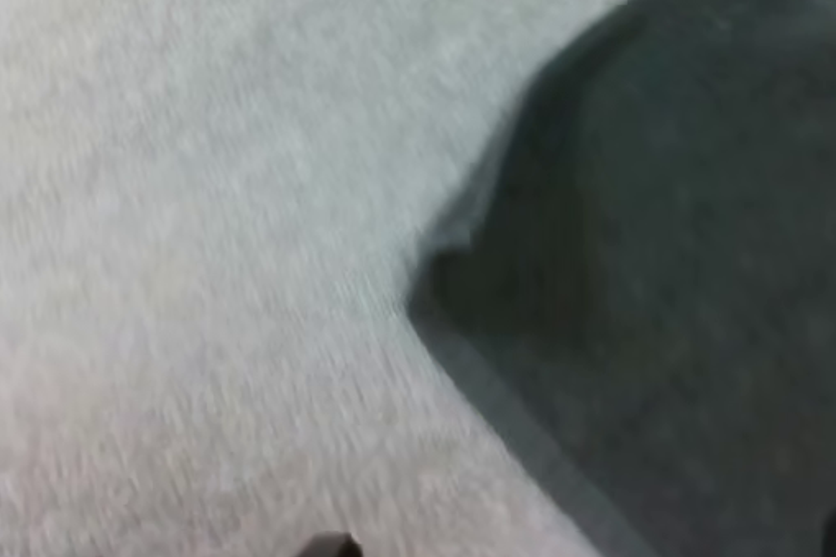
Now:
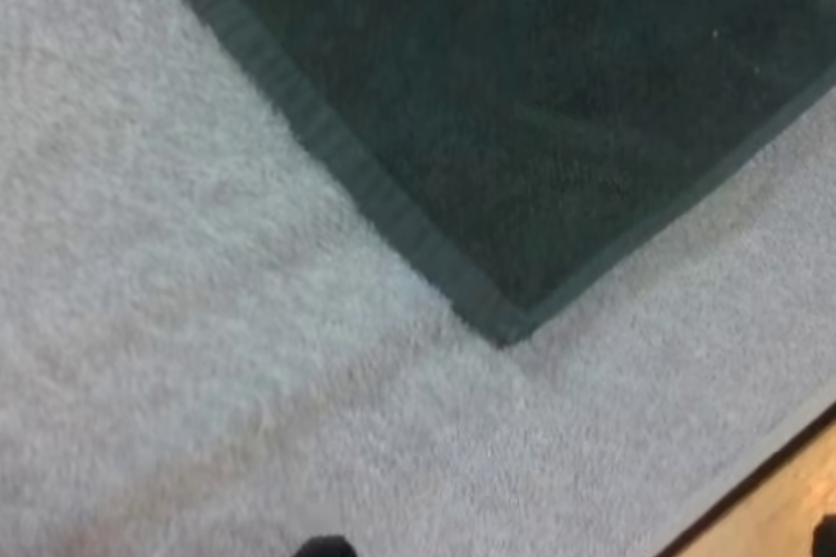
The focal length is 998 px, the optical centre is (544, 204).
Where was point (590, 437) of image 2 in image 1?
out of view
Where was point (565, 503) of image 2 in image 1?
out of view
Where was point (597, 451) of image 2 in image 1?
out of view
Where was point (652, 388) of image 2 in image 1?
out of view
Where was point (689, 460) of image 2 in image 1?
out of view
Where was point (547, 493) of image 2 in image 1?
out of view
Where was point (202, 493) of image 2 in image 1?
out of view
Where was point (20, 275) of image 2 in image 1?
out of view
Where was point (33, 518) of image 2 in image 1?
out of view
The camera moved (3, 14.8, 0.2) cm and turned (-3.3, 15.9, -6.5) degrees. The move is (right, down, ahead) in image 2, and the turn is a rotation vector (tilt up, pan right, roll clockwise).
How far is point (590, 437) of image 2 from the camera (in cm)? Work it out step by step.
Same point in image 1: out of view, so can't triangulate
Depth by eye ≈ 32.2 cm
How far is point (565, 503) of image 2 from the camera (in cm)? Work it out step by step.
Same point in image 1: out of view, so can't triangulate
Depth by eye ≈ 31.2 cm
